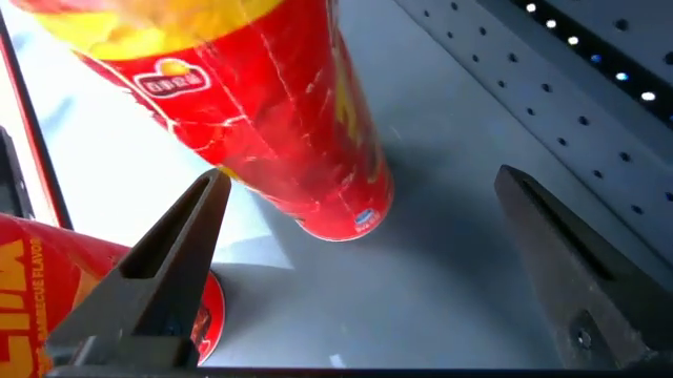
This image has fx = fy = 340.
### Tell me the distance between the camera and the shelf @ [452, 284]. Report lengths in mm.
195

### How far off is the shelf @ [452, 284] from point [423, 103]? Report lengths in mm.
119

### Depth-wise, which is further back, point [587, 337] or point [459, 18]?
point [459, 18]

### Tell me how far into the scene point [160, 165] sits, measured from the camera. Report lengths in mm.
249

